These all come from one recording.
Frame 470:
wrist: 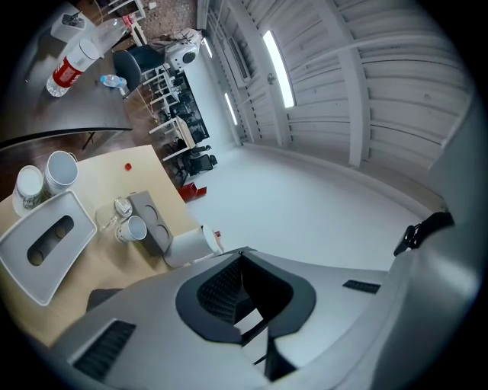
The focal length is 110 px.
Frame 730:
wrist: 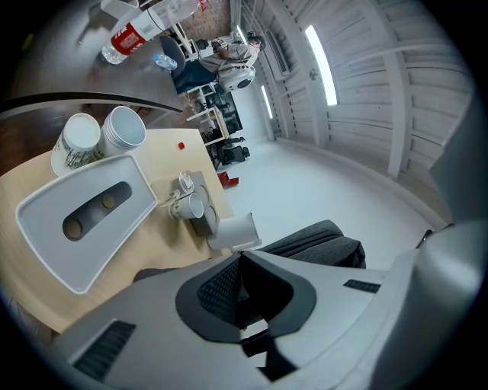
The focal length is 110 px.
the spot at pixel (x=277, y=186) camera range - 5.4 feet
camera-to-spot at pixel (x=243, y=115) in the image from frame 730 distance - 14.1 feet
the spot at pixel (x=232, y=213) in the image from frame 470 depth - 4.5 feet
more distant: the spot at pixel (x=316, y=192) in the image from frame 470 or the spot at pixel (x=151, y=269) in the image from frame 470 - the spot at pixel (x=316, y=192) in the image from frame 470
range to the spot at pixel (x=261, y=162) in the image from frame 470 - 8.3 feet
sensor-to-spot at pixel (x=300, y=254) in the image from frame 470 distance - 2.4 feet
